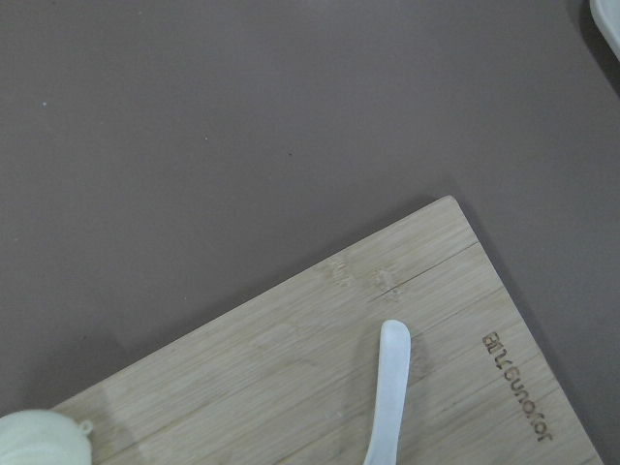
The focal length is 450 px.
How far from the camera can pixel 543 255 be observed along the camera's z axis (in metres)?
0.29

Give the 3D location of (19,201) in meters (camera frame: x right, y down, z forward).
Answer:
(-0.176, -0.020, 0.272)

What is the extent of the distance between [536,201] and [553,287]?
0.06m

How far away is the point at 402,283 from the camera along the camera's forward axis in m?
0.27

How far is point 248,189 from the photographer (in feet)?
0.93

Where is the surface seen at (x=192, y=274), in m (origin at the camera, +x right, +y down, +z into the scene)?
(-0.072, 0.024, 0.275)

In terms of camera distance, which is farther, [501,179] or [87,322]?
[501,179]

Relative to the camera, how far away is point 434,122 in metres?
0.30

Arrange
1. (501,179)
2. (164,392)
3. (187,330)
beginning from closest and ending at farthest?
(164,392) < (187,330) < (501,179)

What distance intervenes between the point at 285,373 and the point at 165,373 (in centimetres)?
6.7

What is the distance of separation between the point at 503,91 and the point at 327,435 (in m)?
0.25

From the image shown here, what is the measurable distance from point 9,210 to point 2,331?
7.2 centimetres

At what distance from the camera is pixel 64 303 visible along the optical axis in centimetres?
26.8

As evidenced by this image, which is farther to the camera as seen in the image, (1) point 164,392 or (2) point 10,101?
(2) point 10,101

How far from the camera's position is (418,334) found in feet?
0.87

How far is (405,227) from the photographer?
0.27 metres

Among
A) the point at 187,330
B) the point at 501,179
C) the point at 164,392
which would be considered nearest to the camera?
the point at 164,392

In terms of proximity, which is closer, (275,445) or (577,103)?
(275,445)

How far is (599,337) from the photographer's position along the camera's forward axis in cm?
29.0

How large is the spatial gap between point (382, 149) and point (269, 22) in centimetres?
11.1

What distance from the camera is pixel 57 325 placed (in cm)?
26.6

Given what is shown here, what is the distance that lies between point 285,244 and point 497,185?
0.14m

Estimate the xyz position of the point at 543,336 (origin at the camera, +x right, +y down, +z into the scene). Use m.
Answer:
(0.149, 0.065, 0.288)
